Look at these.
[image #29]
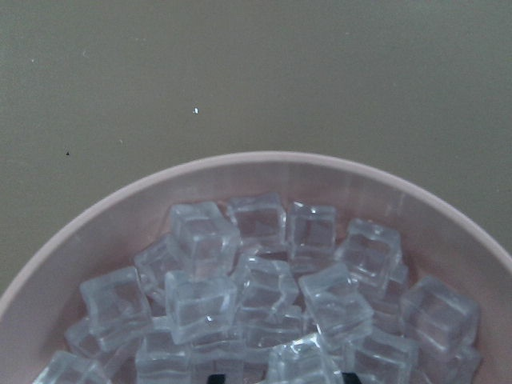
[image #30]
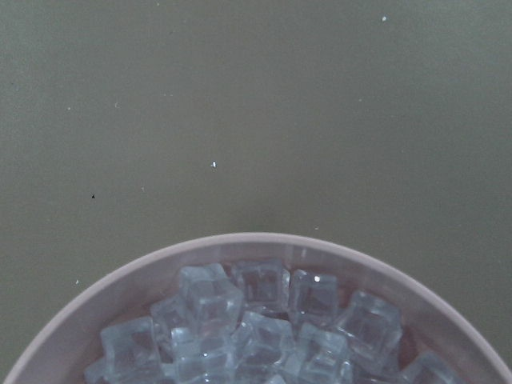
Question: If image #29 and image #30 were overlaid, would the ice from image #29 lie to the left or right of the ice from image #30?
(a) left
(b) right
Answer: (a) left

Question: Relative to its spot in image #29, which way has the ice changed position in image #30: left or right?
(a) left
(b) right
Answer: (b) right

